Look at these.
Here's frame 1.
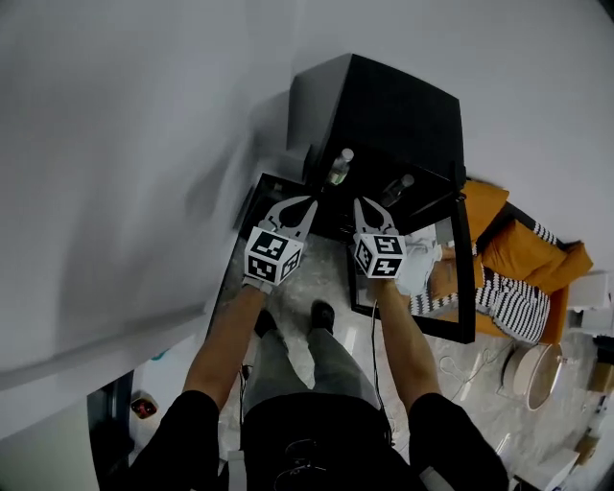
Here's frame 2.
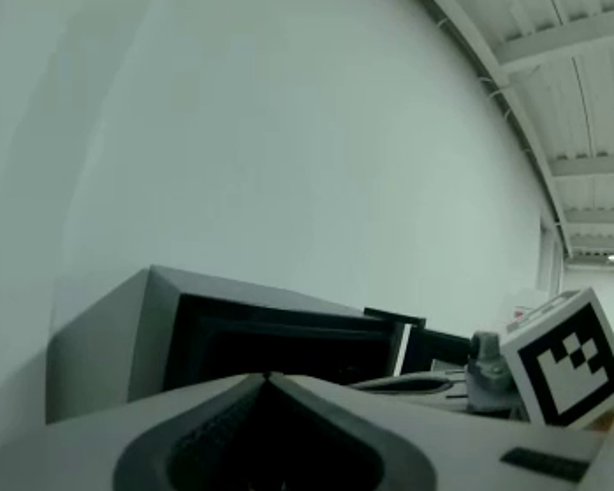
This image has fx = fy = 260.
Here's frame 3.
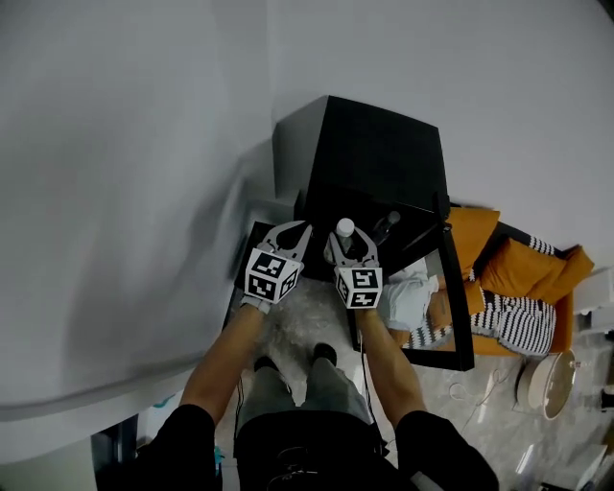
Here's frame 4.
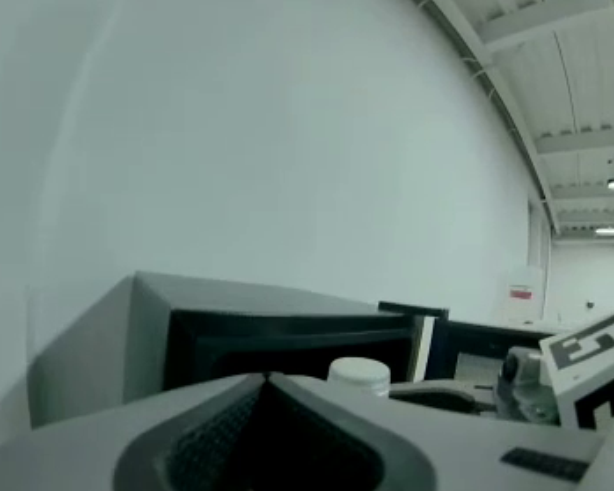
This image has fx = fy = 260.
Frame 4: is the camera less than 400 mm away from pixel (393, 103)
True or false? False
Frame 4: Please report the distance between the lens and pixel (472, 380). Its depth is about 347 mm.
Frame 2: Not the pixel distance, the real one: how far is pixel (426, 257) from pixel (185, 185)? Looks like 1011 mm.
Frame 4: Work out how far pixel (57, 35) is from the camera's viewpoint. Around 268 mm.
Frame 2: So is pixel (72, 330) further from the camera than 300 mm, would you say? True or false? True
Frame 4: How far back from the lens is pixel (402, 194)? I'd estimate 994 mm.
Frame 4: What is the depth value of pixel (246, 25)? 577 mm, roughly.
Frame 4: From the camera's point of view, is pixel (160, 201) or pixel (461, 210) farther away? Probably pixel (461, 210).
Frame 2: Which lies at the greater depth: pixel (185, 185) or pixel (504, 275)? Pixel (504, 275) is deeper.
